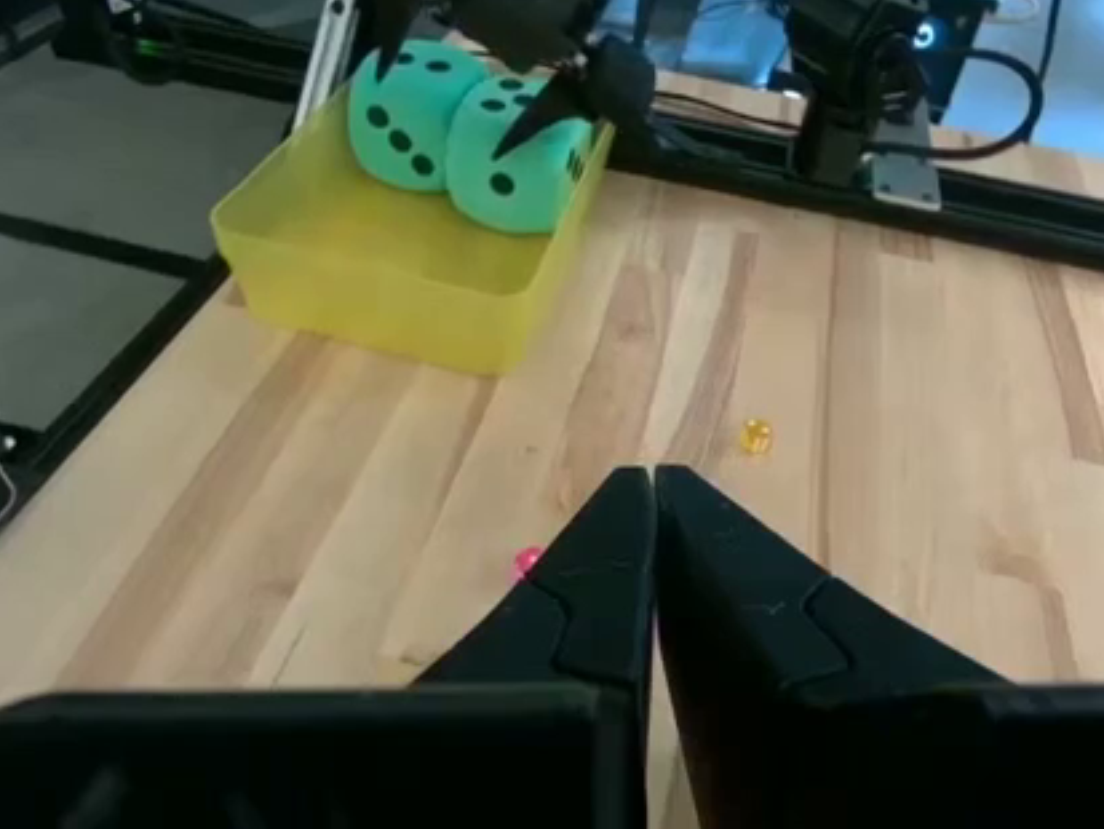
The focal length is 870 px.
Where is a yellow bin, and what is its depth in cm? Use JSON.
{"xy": [391, 279], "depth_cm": 46.4}
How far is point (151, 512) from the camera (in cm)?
41.2
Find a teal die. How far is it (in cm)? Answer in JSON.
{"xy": [404, 105], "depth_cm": 57.8}
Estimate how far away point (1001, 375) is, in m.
0.541
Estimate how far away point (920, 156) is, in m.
0.671
